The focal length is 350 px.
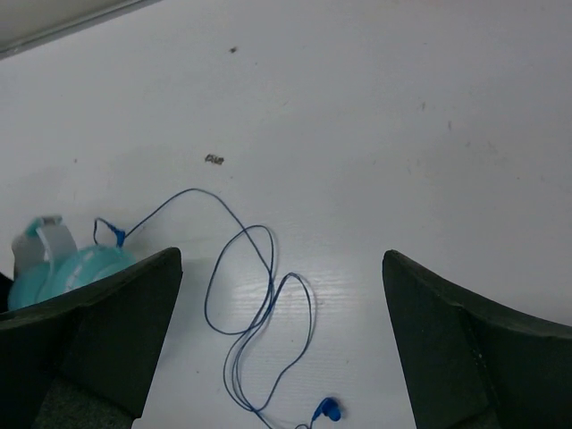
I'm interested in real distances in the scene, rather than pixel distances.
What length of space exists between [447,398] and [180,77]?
1.760 ft

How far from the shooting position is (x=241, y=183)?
43.5cm

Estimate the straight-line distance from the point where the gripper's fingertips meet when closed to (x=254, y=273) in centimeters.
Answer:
25.8

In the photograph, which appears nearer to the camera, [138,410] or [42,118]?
[138,410]

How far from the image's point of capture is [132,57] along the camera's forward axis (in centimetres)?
56.2

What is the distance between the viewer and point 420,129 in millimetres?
380

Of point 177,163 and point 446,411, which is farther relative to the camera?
point 177,163

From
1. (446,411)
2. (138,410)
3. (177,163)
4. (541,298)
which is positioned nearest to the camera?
(446,411)

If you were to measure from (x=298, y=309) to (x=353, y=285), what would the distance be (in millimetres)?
63

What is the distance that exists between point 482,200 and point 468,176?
2.8cm

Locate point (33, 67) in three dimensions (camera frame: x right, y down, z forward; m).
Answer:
(-0.484, -0.268, 0.644)

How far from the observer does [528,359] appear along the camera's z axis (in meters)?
0.06

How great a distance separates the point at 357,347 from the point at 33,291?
0.31 meters

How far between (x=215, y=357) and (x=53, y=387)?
0.34 m

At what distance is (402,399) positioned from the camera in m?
0.32

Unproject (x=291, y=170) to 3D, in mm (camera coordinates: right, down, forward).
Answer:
(-3, -49, 417)

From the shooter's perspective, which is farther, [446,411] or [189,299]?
[189,299]

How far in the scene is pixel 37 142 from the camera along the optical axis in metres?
0.58

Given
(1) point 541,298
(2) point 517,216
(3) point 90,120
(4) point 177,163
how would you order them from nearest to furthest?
(1) point 541,298 → (2) point 517,216 → (4) point 177,163 → (3) point 90,120

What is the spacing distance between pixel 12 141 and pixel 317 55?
1.802 ft

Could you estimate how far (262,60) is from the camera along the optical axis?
475 millimetres

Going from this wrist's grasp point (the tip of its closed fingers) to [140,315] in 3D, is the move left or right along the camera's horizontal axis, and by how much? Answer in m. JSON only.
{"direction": "left", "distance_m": 0.043}

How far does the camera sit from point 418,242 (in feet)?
1.15

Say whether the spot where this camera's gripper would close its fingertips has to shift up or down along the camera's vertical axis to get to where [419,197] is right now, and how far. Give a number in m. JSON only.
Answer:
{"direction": "up", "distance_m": 0.034}

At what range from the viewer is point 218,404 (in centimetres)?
37.3

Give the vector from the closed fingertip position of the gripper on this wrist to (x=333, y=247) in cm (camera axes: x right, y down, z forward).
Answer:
(4.9, 1.9, 22.8)

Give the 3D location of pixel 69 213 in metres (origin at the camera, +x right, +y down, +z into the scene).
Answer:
(-0.334, 0.002, 0.517)
